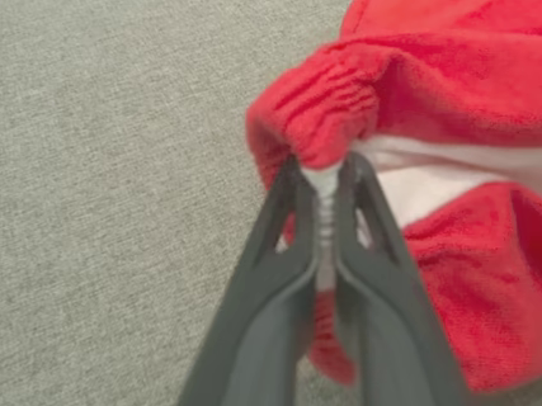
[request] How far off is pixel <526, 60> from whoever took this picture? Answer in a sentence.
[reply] Its depth is about 10.7 cm.
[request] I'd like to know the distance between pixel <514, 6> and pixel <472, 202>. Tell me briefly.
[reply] Roughly 9.7 cm in a straight line.
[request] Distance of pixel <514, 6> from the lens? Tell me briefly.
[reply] Around 17.6 cm.
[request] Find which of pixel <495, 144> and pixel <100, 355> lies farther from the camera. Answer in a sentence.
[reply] My answer is pixel <100, 355>.
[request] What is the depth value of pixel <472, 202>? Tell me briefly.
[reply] About 10.8 cm.
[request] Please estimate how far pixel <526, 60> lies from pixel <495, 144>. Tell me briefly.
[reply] Somewhere around 1.6 cm.
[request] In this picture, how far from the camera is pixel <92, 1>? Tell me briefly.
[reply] Depth: 31.9 cm.
